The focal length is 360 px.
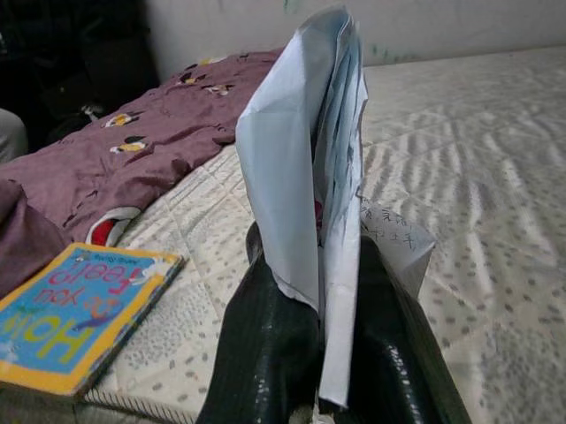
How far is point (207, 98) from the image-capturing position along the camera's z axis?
1115 mm

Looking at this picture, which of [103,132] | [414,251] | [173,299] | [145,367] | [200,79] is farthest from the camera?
[200,79]

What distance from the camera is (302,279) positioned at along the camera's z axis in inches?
2.40

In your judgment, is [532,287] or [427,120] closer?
[532,287]

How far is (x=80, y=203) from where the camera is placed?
0.572 m

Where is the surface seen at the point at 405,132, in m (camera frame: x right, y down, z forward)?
(0.237, -0.149, 0.684)

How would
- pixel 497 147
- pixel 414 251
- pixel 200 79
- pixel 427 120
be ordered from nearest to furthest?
pixel 414 251 → pixel 497 147 → pixel 427 120 → pixel 200 79

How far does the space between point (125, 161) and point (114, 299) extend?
0.446m

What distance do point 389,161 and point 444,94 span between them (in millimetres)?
392

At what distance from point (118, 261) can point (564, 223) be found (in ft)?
1.657

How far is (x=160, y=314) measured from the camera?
364mm

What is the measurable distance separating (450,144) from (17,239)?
2.102 feet

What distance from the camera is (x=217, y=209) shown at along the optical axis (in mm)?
538

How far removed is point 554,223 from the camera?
1.259ft

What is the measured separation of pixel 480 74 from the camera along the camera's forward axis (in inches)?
37.41

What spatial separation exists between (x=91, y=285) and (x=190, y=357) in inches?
6.65

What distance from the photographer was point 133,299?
1.247 feet

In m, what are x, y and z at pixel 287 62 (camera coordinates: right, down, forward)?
(0.001, -0.028, 0.068)

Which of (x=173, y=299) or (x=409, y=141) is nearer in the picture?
(x=173, y=299)

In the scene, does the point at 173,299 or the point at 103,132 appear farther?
the point at 103,132

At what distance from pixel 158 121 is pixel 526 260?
0.927 metres

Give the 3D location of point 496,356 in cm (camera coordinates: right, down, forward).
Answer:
(15.9, 10.8, 26.5)

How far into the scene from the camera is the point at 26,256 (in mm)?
428
